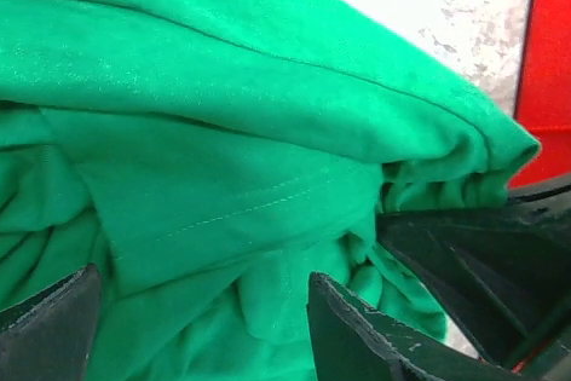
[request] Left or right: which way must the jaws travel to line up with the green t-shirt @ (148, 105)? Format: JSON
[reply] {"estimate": "left"}
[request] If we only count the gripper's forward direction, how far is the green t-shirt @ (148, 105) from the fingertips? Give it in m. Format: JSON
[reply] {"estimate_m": 0.029}
